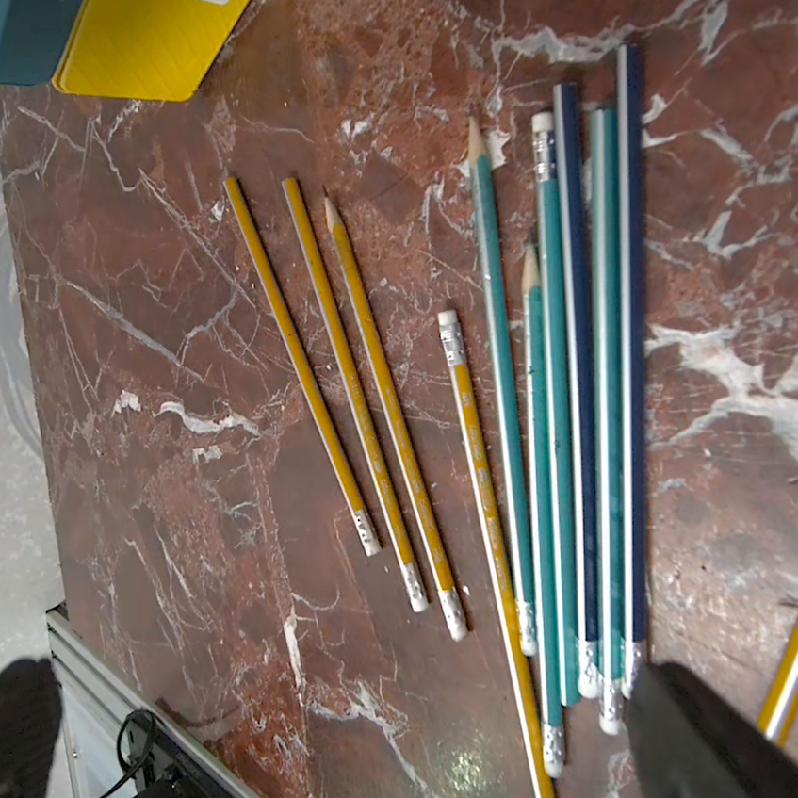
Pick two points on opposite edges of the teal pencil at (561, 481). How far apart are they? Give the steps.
Real size ≈ 18.9 cm
Edges: (545, 111), (571, 704)
Size in the image = sqrt((571 - 545)^2 + (704 - 111)^2) = 594 px
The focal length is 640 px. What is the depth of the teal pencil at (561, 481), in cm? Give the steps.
Distance from the camera = focal length * real size / size in the image = 640 * 18.9 / 594 = 20.4 cm
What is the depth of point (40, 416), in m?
0.628
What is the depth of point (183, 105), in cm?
36.2
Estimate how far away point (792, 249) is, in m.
0.163
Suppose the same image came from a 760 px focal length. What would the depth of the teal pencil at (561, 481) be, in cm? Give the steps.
Distance from the camera = focal length * real size / size in the image = 760 * 18.9 / 594 = 24.2 cm
